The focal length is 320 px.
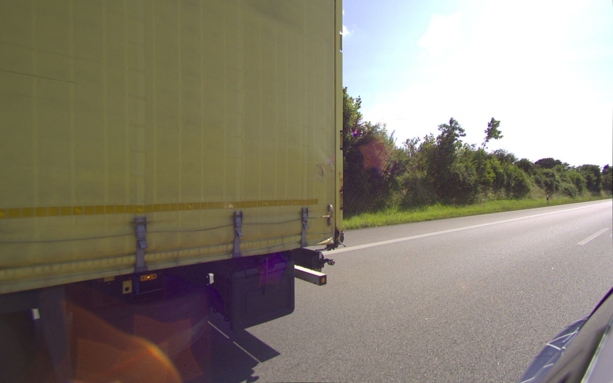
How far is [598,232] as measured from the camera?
1087cm

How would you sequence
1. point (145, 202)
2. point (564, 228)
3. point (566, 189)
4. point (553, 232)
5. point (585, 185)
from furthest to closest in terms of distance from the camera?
1. point (585, 185)
2. point (566, 189)
3. point (564, 228)
4. point (553, 232)
5. point (145, 202)

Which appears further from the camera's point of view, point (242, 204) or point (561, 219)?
point (561, 219)

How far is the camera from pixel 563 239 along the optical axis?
9401 mm

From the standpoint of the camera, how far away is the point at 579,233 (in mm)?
10746

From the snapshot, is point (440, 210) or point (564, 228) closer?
point (564, 228)

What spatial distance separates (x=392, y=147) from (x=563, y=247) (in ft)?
41.8

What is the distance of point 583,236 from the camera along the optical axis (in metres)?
10.0

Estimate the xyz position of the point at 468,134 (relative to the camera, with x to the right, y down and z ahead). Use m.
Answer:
(13.48, -4.19, 25.68)

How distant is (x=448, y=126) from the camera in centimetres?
2595

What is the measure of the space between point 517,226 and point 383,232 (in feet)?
21.2

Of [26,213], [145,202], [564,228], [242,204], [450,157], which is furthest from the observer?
[450,157]

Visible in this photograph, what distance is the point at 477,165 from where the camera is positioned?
27.7 meters

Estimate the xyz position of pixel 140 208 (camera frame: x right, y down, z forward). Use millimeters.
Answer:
(-998, 121, 1945)

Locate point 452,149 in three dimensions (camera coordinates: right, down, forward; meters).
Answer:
(12.23, -3.02, 25.77)

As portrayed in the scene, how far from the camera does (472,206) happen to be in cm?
2468

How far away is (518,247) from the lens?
8066 mm

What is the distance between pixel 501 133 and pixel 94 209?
130ft

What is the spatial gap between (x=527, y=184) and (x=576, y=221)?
92.6 feet

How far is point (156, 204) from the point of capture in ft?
6.60

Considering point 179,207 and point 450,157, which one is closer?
point 179,207

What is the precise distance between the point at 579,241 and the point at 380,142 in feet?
31.5

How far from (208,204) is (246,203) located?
31 cm
